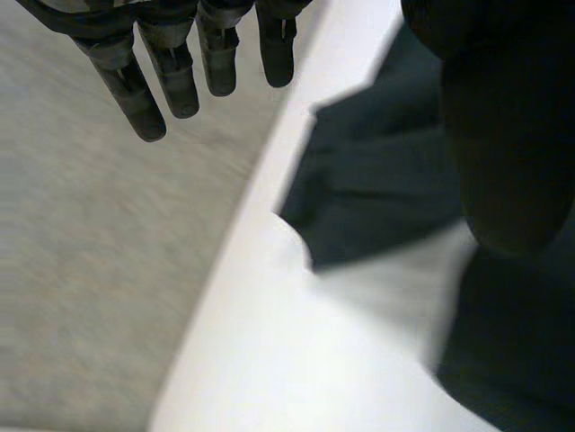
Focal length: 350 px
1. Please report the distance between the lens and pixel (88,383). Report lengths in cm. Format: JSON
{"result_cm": 63.3}
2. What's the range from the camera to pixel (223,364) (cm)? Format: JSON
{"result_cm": 52.9}
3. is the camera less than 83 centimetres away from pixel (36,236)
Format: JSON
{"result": true}
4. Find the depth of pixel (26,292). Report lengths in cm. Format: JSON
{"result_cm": 58.2}
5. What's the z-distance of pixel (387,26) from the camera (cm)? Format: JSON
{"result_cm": 52.7}
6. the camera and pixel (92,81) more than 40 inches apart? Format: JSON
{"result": false}
